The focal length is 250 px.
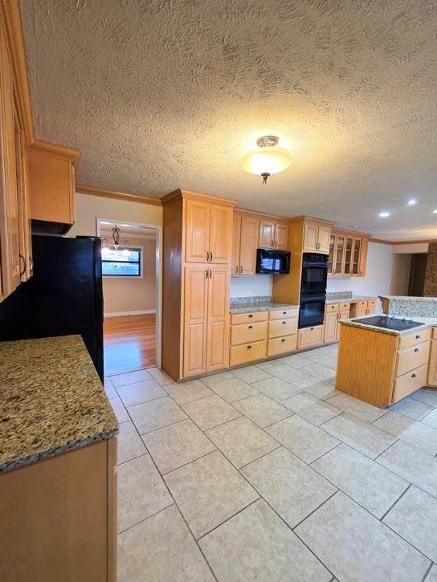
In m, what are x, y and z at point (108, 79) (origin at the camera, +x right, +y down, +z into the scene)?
(-0.53, -1.01, 1.17)

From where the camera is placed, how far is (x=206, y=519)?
4.85ft

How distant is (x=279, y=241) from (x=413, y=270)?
7.03m

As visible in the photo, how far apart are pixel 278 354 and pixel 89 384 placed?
3.41 meters

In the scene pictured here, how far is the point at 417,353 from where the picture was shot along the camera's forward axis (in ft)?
9.59

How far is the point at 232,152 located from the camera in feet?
6.23

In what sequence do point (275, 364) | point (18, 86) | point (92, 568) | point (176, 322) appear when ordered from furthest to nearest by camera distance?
point (275, 364) → point (176, 322) → point (18, 86) → point (92, 568)

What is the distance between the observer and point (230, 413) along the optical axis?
2554 mm

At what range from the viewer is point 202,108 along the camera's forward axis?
138cm

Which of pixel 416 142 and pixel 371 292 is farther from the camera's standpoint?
pixel 371 292

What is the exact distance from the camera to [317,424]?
7.95ft

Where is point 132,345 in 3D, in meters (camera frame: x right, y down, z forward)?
(-1.63, 1.03, 4.65)

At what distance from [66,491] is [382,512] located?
6.04 ft

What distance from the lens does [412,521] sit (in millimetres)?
1512

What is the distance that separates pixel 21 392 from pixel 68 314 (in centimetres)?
111

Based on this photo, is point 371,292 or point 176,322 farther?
point 371,292

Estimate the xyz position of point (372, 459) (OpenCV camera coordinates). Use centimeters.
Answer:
(122, 134, 199)

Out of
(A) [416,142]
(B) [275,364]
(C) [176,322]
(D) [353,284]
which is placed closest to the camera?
(A) [416,142]

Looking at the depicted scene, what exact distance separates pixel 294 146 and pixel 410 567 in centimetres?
252

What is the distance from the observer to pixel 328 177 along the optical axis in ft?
7.81

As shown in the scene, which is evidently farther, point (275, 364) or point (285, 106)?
point (275, 364)

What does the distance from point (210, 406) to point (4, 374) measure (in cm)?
193

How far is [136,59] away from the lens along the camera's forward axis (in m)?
1.06
